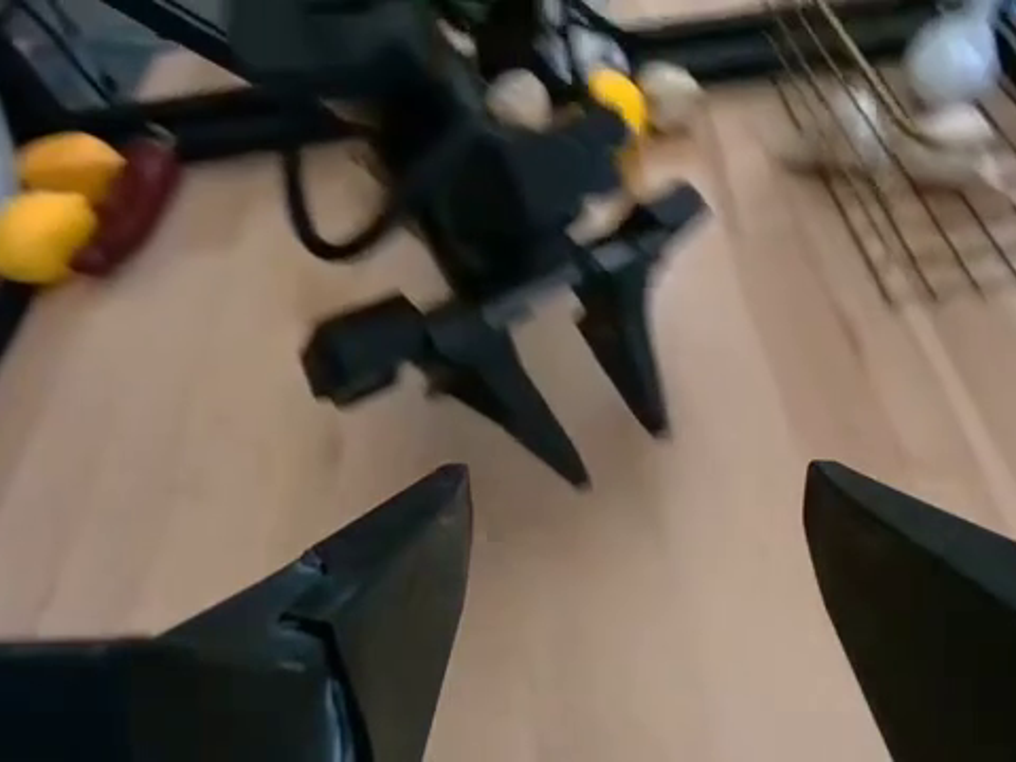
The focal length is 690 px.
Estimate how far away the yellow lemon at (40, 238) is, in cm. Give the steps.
True size: about 6.3 cm
Endpoints: (40, 191), (40, 284)
Apparent size = 284 - 191 = 93 px
Distance from the camera = focal length * true size / apparent size = 690 * 6.3 / 93 = 46.7 cm
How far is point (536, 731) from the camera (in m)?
0.277
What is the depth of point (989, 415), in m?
0.341
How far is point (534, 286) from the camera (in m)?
0.289
